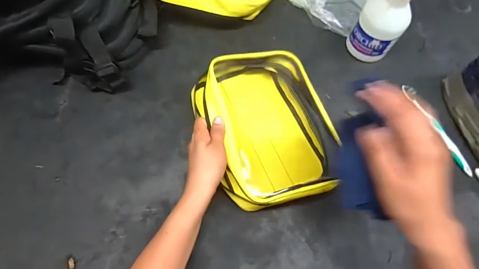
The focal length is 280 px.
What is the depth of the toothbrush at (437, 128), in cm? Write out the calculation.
Edges: (406, 84), (478, 176)
True span across the line of sight ≈ 20.1 cm
Span in the image = √((478 − 406)² + (176 − 84)²) = 117 px
Depth = focal length × true span / span in the image = 280 × 20.1 / 117 = 48.1 cm
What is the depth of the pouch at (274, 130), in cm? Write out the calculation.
Edges: (238, 53), (295, 200)
True span across the line of sight ≈ 25.2 cm
Span in the image = √((295 − 238)² + (200 − 53)²) = 158 px
Depth = focal length × true span / span in the image = 280 × 25.2 / 158 = 44.7 cm
